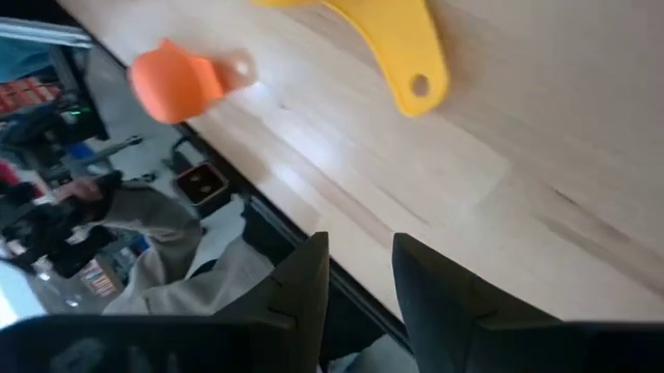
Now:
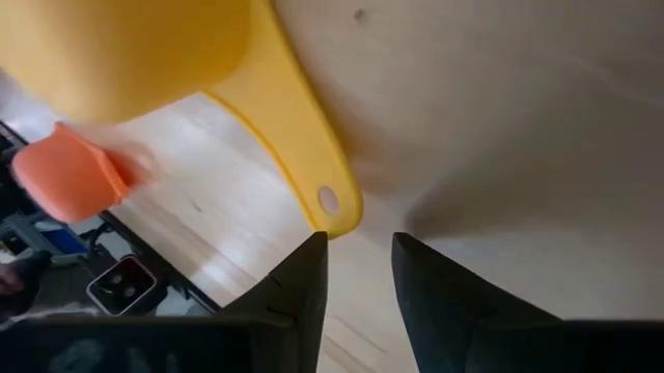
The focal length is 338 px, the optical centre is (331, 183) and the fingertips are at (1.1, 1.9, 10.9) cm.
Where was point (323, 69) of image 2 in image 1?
out of view
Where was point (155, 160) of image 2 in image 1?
[253, 65]
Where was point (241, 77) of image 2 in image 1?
out of view
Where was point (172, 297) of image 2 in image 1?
[235, 203]
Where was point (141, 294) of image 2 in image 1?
[212, 193]
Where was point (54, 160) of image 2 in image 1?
[162, 68]
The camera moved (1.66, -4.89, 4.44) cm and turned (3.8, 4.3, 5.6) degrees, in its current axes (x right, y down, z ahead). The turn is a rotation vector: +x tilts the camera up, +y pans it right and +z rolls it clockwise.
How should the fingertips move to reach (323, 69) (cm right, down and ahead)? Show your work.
Match in image 1: out of view, so can't triangulate
Depth ≈ 9.8 cm
Right of the camera = (x - centre x) * depth / focal length = (323 - 331) * 9.8 / 338 = -0.2 cm
Down from the camera = (y - centre y) * depth / focal length = (69 - 183) * 9.8 / 338 = -3.3 cm
From the fingertips = (right, down, depth) - fingertips = (-0.2, -3.3, 9.8) - (1.1, 1.9, 10.9) = (-1.3, -5.2, -1.1) cm
Is that point where the fingertips would close? no
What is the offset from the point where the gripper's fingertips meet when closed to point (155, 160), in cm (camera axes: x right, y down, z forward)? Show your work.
Match in image 1: (253, 65)
Lens distortion: small
Without the rotation = (253, 65) rotated by (-3.8, -4.3, -5.6) degrees = (217, 97)
Parallax in y = 97 - 160 = -63 px
Pixels from centre = 97 - 183 = -86 px
Depth = (focal length * move down - pixels from centre * move ahead) / parallax = (338 * (-4.89) - (-86) * 4.44) / (-63) = (-1652.82 - (-381.84)) / (-63) = -1270.98 / (-63) = 20.2 cm
Right of the camera = (x - centre x) * depth / focal length = (155 - 331) * 20.2 / 338 = -10.5 cm
Down from the camera = (y - centre y) * depth / focal length = (160 - 183) * 20.2 / 338 = -1.4 cm
From the fingertips = (right, down, depth) - fingertips = (-10.5, -1.4, 20.2) - (1.1, 1.9, 10.9) = (-11.6, -3.3, 9.3) cm
Is that point where the fingertips would close? no
